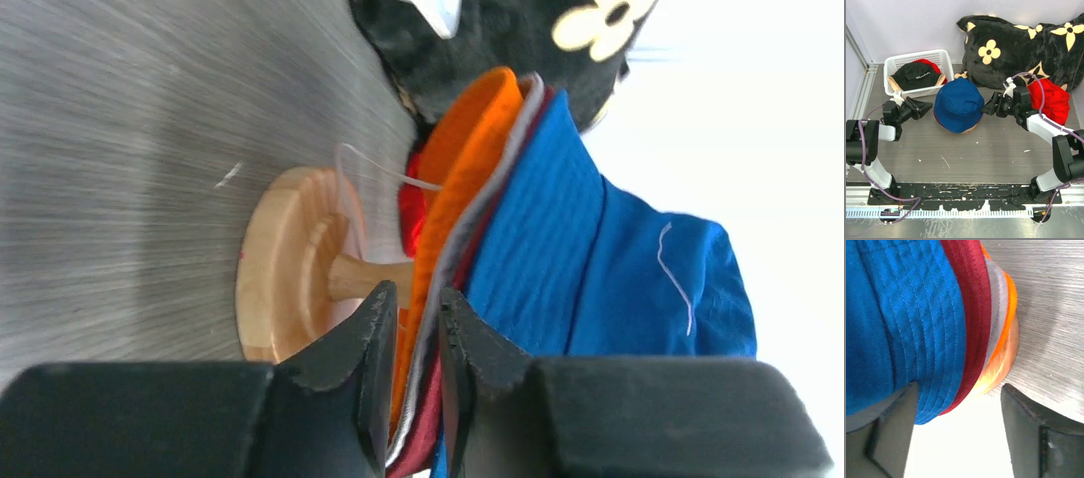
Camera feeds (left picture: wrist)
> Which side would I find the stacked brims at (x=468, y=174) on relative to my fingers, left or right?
Right.
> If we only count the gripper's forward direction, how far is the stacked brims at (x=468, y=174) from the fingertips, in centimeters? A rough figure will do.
6 cm.
